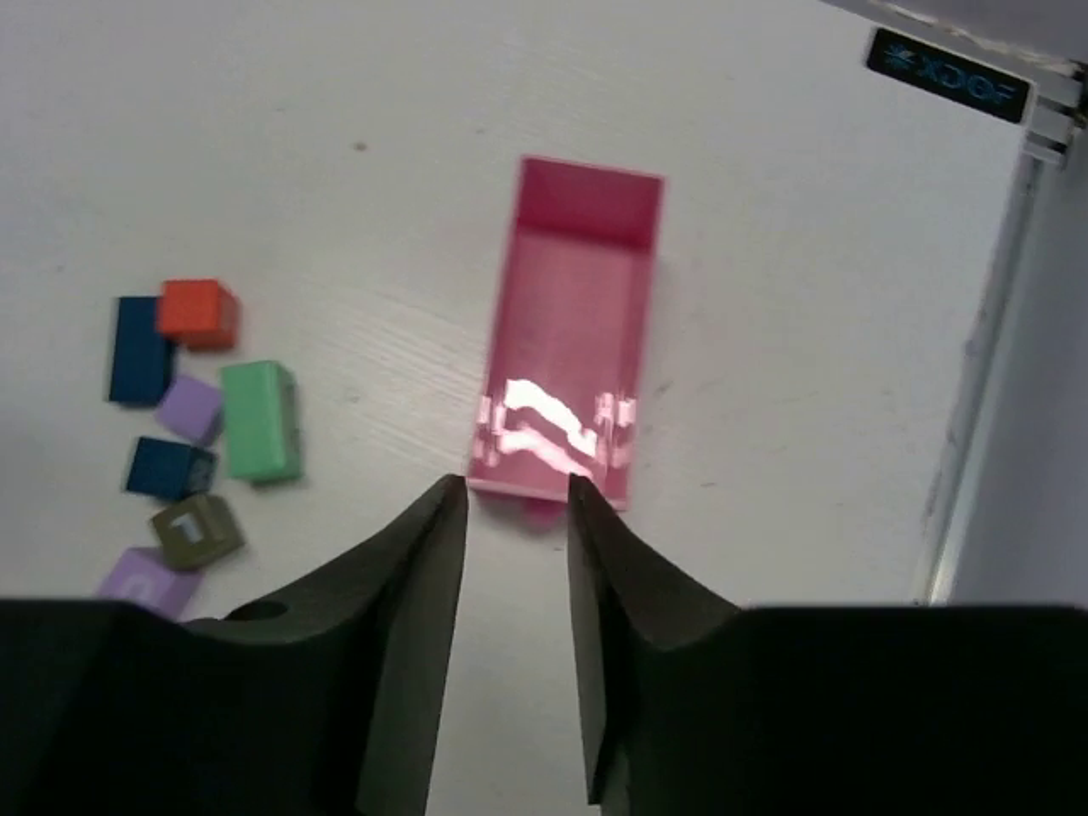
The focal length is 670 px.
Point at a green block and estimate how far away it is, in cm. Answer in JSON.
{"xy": [259, 390], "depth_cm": 34.2}
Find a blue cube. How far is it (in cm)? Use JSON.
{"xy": [167, 471], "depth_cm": 33.3}
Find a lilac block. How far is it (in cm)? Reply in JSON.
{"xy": [141, 582], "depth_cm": 32.2}
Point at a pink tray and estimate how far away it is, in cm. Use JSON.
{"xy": [561, 390], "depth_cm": 38.0}
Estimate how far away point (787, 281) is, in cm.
40.0
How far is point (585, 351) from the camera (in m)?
0.385
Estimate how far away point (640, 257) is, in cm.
37.7
